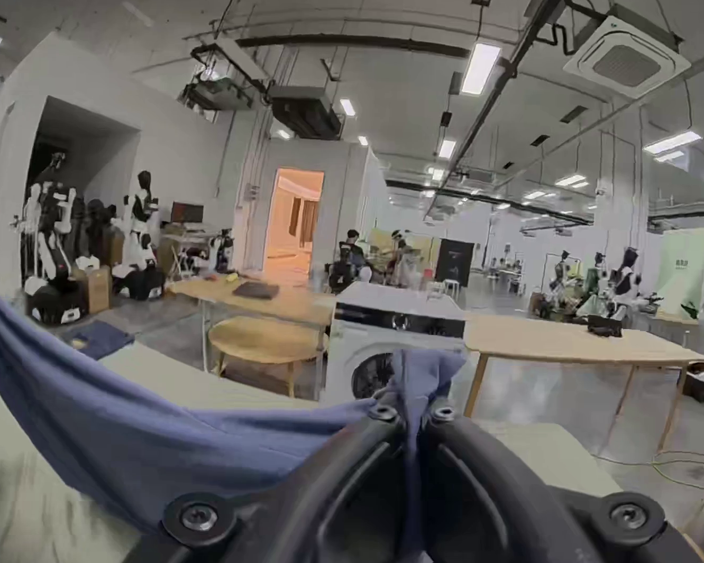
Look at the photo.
How far is the surface at (151, 313) from where the picture was taken (cm)? Say it as you would aloud.
=> Two hundred ninety-four centimetres
is the surface at (495, 341) more distant from the lens than the surface at (332, 230)
=> No
Give the range difference of the surface at (314, 162) relative to the surface at (156, 282). Measure in cm. Say it as you would aloud.
=> Two hundred sixty-nine centimetres
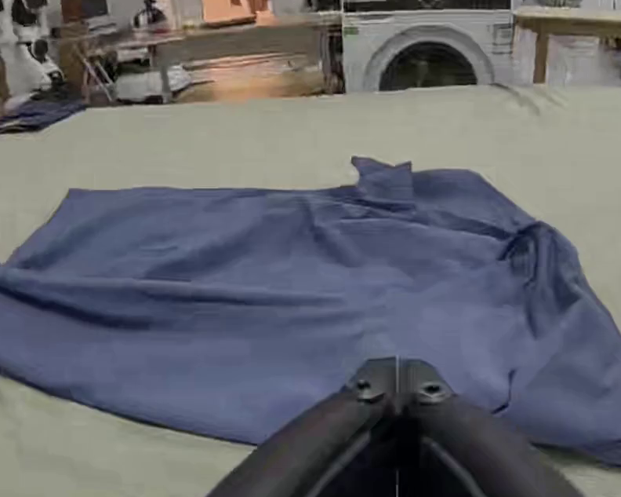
How far is the surface at (203, 33) from where the picture was taken (cm)? Say it as you would aloud.
=> One hundred fifty-five centimetres
is the surface at (535, 73) more distant from the lens than the surface at (171, 334)
=> Yes
Give the range difference of the surface at (64, 410) relative to the surface at (537, 400). Measure in cm. Say it as you would aloud.
=> Five centimetres
